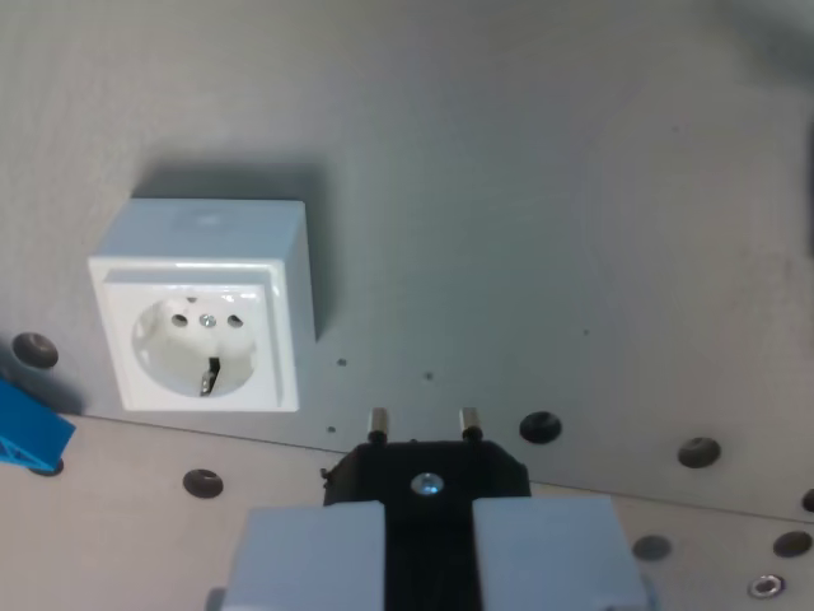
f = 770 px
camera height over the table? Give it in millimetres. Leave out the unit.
254
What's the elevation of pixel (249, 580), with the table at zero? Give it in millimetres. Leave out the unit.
191
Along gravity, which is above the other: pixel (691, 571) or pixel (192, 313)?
pixel (192, 313)
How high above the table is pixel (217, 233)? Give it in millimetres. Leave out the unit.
28
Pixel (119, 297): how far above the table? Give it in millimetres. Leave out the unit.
48
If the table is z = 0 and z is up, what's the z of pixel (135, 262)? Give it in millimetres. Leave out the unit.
44
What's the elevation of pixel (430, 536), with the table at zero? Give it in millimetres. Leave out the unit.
181
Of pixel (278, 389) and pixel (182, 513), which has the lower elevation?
pixel (182, 513)
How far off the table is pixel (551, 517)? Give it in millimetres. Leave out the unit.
180
